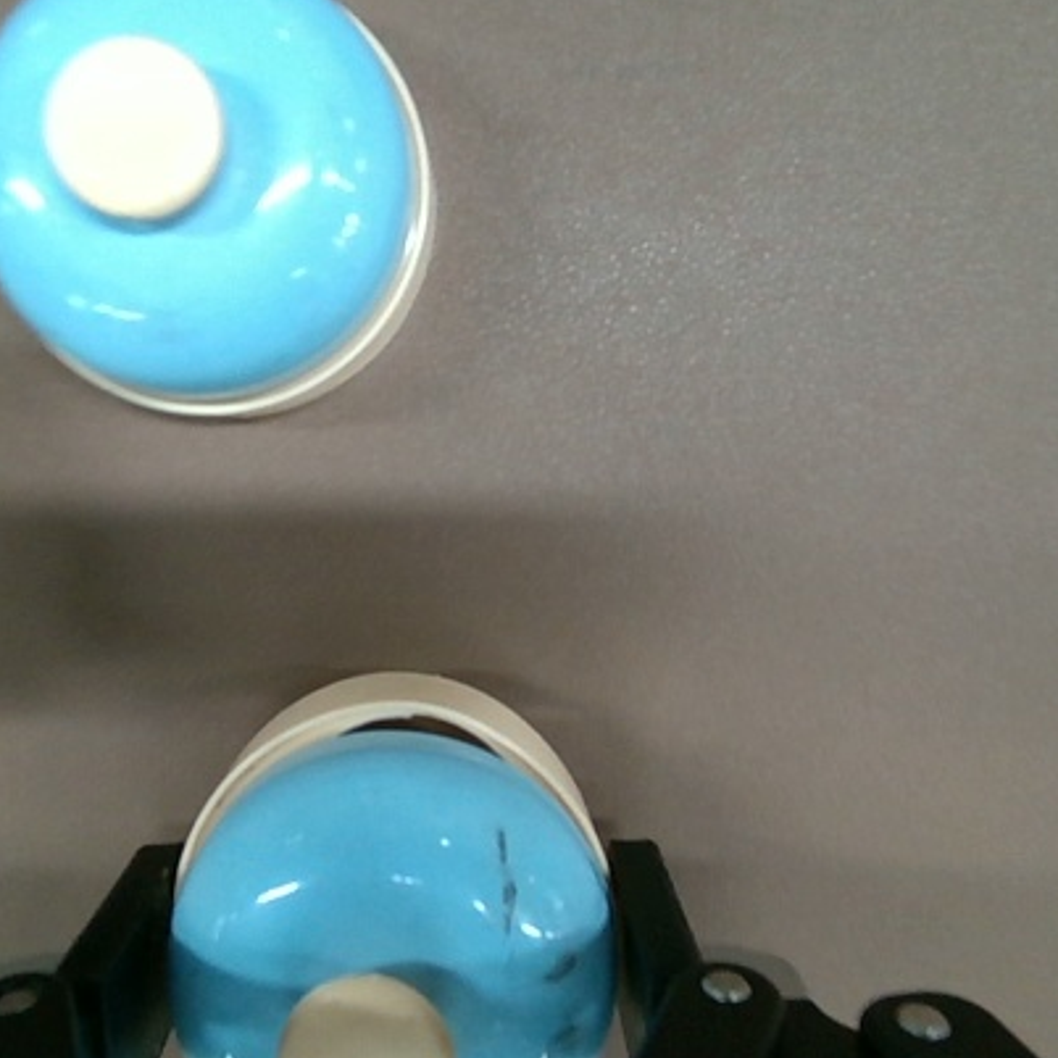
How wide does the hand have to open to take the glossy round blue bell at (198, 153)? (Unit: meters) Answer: 0.061 m.
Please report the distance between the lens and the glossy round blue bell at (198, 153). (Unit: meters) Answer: 0.114 m.
